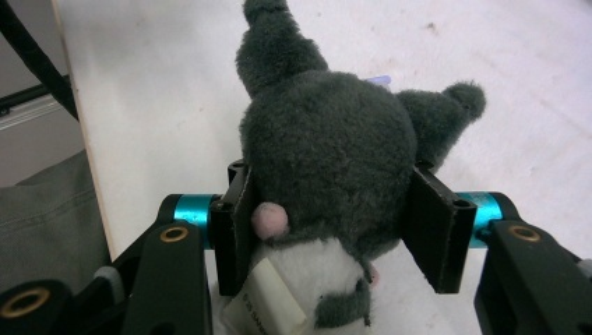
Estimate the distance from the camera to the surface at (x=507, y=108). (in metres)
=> 0.18 meters
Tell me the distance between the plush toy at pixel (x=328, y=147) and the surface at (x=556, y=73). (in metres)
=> 0.21 meters
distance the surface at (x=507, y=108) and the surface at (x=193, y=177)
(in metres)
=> 0.20 meters
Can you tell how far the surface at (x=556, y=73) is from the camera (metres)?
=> 0.19 meters
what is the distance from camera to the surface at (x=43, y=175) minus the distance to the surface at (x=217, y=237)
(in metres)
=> 0.21 meters
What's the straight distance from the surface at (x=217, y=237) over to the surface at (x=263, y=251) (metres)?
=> 0.01 meters
